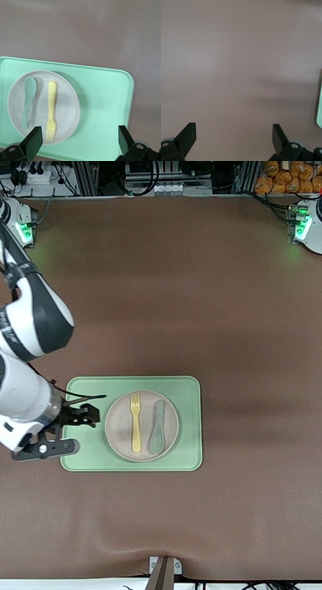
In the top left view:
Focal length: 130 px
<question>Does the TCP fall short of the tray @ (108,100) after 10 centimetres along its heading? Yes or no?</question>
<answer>Yes.</answer>
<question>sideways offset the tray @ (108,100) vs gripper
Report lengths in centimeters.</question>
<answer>Right 6.1 centimetres.</answer>
